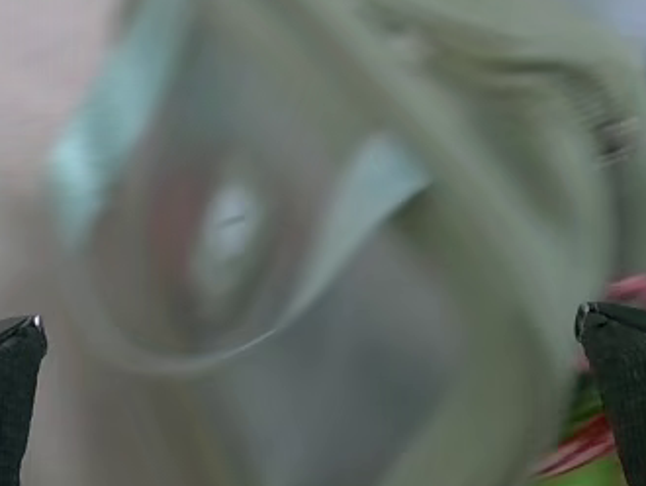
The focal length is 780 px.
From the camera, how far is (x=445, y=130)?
0.17m

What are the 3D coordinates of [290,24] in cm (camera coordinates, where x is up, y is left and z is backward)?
(5.9, 0.9, -21.4)

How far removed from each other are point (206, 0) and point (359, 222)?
0.11m

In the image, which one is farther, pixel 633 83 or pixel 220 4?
pixel 220 4

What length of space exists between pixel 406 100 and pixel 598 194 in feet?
0.15

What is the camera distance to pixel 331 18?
20.3 centimetres

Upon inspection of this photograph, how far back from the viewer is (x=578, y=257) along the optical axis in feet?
0.50

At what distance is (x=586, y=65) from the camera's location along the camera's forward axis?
170 mm

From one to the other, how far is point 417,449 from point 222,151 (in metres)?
0.11

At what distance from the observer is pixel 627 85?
0.17 meters

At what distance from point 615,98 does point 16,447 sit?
13.7 cm

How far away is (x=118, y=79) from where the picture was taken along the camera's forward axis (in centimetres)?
26.2

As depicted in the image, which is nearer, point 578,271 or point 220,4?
point 578,271

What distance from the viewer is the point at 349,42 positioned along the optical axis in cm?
19.6

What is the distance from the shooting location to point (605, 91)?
6.63 inches

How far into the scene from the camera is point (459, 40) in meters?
0.19

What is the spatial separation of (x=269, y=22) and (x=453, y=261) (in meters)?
0.10

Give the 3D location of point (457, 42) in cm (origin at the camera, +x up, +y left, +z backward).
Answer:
(4.8, -3.2, -19.2)

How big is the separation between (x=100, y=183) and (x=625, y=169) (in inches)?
6.33

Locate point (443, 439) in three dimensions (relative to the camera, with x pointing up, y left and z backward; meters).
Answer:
(-0.042, -0.026, -0.166)
